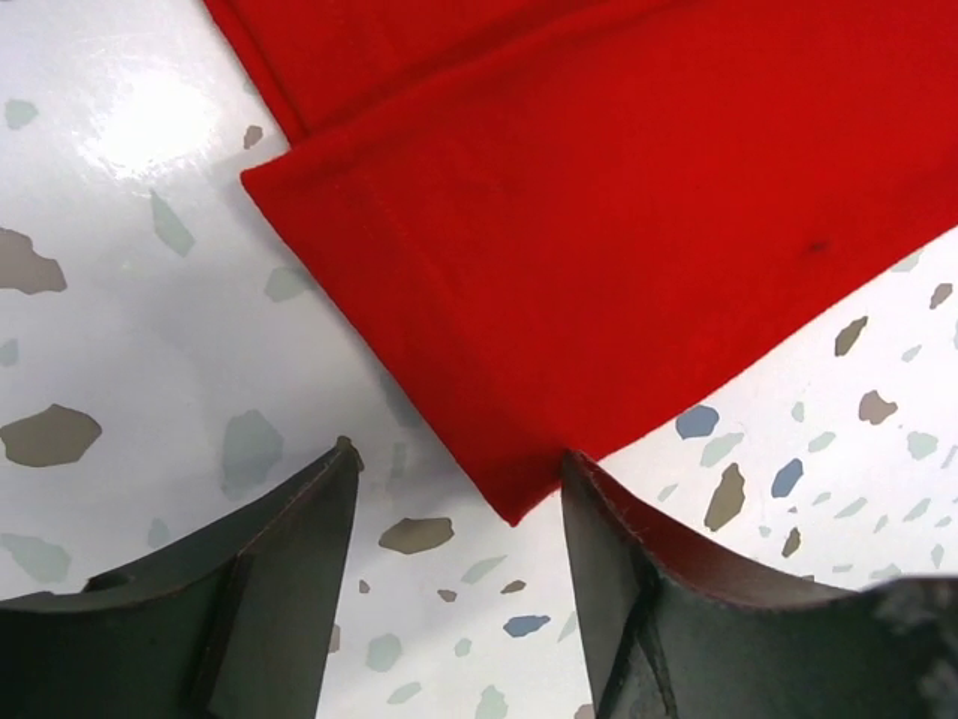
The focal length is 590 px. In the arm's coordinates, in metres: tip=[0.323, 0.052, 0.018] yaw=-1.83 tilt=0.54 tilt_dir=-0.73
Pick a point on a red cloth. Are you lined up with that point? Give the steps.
Red cloth: pixel (571, 208)
Spot straight below the gripper: (450, 446)
Offset right in the image ≈ 0.032 m
Offset up in the image ≈ 0.060 m
Image right, in the arm's axes = (cos(yaw), sin(yaw)) = (cos(-1.83), sin(-1.83)) = (-0.256, -0.967)
Image up, in the arm's axes = (-sin(yaw), cos(yaw)) = (0.967, -0.256)
Move = offset right * image right + offset up * image up = 0.032 * (-0.256, -0.967) + 0.060 * (0.967, -0.256) = (0.050, -0.046) m
New position = tip + move = (0.323, 0.052) + (0.050, -0.046) = (0.373, 0.006) m
Length of the move = sqrt(0.050^2 + (-0.046)^2) = 0.068 m
Lined up (within 0.02 m)? 0.068 >= 0.02, so no
